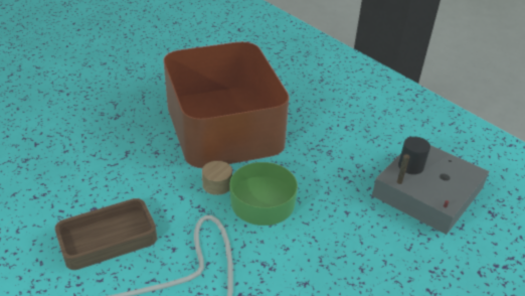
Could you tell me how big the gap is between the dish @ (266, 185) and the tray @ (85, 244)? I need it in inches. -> 3.7in.
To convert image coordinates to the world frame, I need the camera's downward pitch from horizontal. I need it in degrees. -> 39 degrees.
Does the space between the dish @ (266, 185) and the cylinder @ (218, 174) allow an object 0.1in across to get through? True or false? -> True.
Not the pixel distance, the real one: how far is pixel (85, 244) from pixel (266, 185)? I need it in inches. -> 8.7in.
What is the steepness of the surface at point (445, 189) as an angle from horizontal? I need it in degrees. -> 0 degrees.
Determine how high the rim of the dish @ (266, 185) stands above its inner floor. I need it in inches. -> 0.9in.
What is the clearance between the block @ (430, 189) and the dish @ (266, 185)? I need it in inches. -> 3.7in.
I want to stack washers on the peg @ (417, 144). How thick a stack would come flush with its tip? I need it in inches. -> 1.3in.
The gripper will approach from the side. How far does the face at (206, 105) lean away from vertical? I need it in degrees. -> 90 degrees.
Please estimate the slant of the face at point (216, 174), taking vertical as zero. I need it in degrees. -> 89 degrees.
